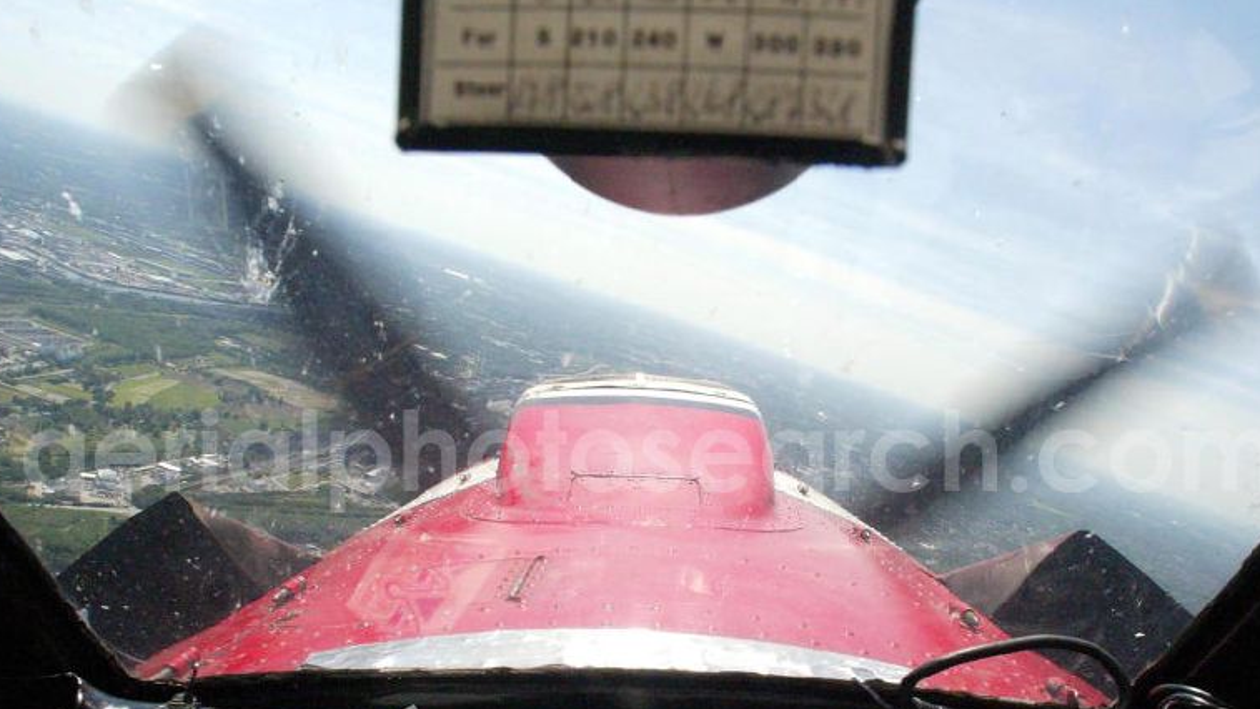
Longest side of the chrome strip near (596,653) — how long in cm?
approximately 41.9 cm

